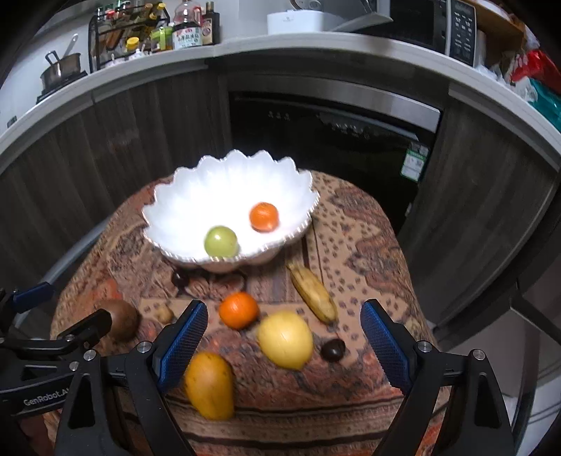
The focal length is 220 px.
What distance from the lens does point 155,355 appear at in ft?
0.21

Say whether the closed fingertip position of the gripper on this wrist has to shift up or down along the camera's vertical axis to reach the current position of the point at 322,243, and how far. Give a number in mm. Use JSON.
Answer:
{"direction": "up", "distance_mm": 34}

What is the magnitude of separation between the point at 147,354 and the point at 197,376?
0.463 feet

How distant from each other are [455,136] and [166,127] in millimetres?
719

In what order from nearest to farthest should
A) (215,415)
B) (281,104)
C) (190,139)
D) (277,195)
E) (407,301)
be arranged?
(215,415)
(407,301)
(277,195)
(281,104)
(190,139)

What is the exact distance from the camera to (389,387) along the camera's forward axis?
181mm

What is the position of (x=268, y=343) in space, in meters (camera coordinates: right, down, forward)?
(-0.014, 0.100, 0.195)

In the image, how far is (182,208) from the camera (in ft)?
1.21

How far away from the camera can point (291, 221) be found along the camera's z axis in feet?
1.14

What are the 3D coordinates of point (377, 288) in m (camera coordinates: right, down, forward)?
(0.132, 0.066, 0.278)

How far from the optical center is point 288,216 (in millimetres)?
359

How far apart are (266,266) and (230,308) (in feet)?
0.33

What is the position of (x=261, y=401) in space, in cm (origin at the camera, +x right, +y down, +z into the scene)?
(-2.3, 16.8, 18.1)

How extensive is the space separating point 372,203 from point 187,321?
413 millimetres

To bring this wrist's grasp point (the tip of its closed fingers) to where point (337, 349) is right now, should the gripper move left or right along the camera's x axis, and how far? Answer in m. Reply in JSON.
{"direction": "right", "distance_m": 0.056}

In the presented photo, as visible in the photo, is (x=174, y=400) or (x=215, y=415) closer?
(x=215, y=415)

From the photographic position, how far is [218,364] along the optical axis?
0.18m

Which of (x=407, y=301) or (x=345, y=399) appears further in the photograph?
(x=407, y=301)

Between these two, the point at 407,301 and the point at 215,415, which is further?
the point at 407,301

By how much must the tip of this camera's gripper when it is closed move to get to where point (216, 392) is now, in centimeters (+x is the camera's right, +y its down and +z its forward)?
(-6.5, 10.7, 3.3)

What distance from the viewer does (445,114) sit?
276 millimetres

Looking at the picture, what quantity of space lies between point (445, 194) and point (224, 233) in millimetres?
462

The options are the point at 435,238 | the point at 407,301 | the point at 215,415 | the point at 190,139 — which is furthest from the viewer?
the point at 190,139

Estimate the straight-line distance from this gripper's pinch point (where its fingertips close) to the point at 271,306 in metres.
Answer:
0.15

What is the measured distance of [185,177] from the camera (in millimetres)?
384

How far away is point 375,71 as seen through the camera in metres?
0.31

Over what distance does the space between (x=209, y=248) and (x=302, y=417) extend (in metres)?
0.24
